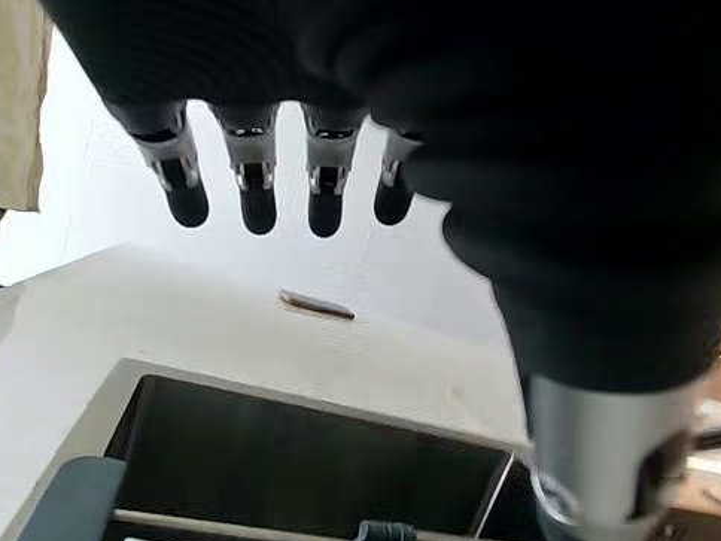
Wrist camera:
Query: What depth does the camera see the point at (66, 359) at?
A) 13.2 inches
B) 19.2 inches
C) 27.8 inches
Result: A
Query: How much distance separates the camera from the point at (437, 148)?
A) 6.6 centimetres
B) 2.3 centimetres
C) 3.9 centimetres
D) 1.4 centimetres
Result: A
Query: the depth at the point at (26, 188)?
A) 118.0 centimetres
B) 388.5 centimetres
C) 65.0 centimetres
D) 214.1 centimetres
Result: C
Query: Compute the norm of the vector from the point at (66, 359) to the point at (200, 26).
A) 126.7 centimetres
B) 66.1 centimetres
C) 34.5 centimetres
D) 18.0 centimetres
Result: C
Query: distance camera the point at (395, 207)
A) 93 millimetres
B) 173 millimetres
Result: B
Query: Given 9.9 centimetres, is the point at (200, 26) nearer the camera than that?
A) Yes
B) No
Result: A
